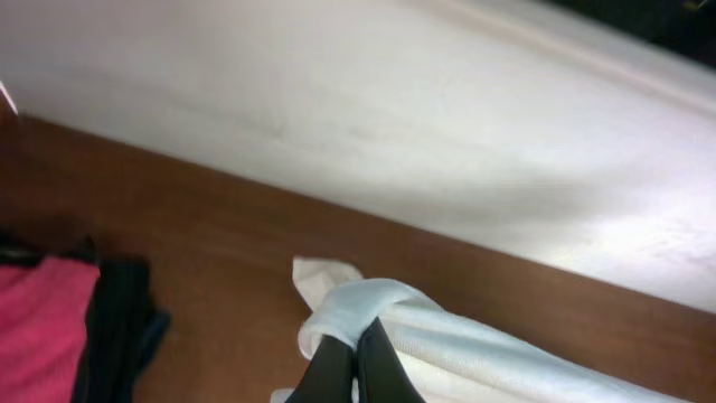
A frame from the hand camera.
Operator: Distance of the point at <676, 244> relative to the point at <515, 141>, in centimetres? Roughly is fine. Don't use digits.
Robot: Thirty-nine centimetres
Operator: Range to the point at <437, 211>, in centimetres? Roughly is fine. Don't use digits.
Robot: Sixty-three centimetres
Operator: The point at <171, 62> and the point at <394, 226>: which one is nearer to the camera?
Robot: The point at <171, 62>
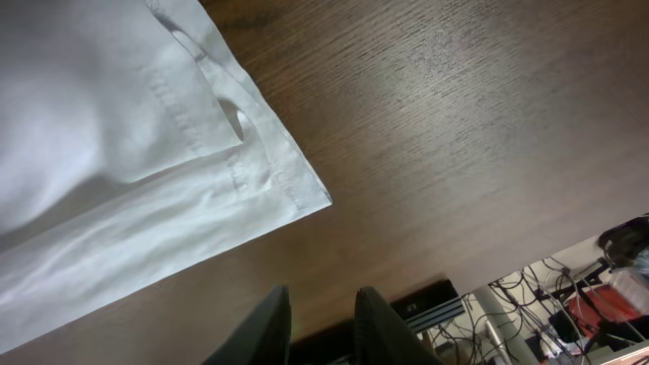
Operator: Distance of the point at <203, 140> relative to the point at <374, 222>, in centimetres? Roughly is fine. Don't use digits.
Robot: Fourteen centimetres
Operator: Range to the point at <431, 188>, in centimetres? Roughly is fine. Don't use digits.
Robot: Twenty-four centimetres
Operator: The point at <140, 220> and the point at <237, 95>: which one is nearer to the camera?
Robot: The point at <237, 95>
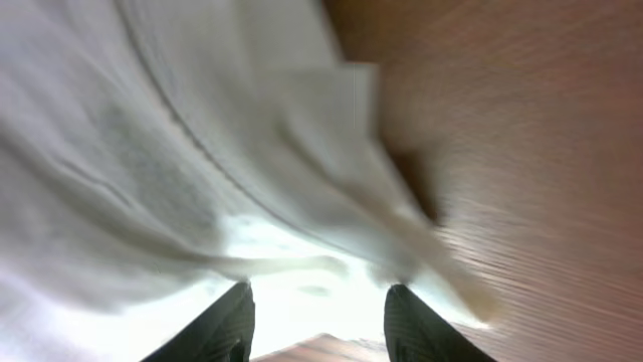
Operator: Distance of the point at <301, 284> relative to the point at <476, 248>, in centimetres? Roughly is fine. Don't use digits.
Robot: Seven centimetres
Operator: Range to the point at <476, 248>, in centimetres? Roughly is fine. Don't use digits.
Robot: Twelve centimetres
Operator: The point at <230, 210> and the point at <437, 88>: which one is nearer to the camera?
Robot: The point at <437, 88>
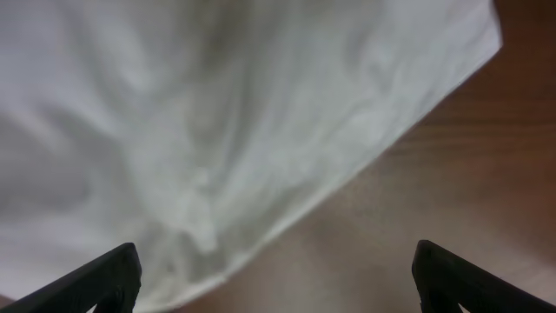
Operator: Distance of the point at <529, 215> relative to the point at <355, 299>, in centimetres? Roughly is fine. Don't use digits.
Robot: Twenty-three centimetres
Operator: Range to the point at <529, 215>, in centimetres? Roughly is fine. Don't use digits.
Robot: Thirty centimetres
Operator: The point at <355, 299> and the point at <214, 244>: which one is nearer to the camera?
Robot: The point at <214, 244>
